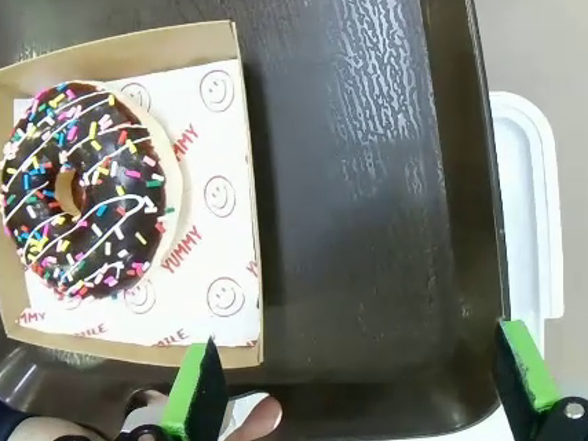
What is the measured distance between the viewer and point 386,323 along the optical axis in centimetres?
21.3

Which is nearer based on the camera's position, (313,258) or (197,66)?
(197,66)

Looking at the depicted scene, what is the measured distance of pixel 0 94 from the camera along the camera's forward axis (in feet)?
0.714

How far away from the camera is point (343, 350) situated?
21.9cm

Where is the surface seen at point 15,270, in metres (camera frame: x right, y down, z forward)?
(-0.142, 0.027, 0.226)

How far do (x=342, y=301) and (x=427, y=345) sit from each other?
0.043 metres

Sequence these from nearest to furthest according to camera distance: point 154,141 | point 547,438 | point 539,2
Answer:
point 547,438, point 154,141, point 539,2

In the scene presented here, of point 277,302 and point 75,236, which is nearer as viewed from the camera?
point 75,236

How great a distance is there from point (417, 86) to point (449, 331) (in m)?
0.106

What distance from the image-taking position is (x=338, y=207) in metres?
0.208

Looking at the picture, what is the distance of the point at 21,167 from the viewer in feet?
0.653

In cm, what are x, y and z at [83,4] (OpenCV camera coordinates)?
(-10.9, -10.6, 22.0)

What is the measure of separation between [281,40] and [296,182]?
0.061 metres

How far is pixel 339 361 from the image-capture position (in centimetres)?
22.1

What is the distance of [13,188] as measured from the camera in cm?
20.2

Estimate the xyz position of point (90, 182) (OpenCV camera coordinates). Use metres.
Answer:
(-0.083, -0.014, 0.191)

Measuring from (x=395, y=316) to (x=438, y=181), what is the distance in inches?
2.42

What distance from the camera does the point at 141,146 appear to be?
0.598 ft

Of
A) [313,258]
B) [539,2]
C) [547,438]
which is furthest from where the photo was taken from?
[539,2]

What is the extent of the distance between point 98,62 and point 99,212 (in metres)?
0.063

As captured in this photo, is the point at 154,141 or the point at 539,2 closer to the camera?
the point at 154,141

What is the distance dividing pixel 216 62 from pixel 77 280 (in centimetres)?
10.8

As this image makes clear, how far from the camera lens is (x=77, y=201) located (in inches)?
7.87
